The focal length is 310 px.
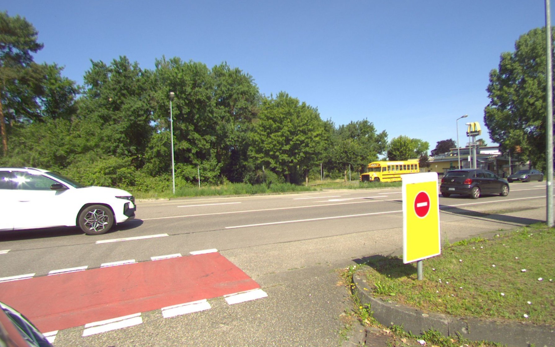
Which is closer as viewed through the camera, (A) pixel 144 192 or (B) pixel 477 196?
(B) pixel 477 196

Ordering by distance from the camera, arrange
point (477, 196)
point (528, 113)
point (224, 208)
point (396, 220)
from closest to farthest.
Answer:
point (396, 220) → point (224, 208) → point (477, 196) → point (528, 113)

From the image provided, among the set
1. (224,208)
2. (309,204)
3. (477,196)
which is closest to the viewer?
(224,208)

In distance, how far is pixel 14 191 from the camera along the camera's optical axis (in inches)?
263

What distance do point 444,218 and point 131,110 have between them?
27.8m

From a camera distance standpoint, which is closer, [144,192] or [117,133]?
[144,192]

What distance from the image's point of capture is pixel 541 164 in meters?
55.0

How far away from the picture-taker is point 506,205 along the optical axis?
11.5m

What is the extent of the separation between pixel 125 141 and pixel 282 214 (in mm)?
28418

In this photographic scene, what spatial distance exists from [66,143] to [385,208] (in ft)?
91.9

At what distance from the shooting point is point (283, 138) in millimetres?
28257

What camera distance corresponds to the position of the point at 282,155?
2885 cm

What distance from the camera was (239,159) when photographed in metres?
41.4

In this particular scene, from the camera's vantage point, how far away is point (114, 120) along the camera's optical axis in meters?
32.4

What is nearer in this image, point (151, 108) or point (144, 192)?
point (144, 192)

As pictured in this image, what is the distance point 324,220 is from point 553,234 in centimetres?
456

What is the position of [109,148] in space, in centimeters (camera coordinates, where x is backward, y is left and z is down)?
(-3076, 1681, -241)

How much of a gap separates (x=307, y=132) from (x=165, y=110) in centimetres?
1711

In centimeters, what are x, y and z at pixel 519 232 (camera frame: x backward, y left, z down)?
(-569, -440, 105)

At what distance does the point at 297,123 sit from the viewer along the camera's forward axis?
94.6ft

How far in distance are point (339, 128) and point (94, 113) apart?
5300 cm

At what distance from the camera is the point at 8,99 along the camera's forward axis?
31.2 m

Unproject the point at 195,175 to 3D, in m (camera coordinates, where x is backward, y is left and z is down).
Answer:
(-32.19, 8.54, 0.19)
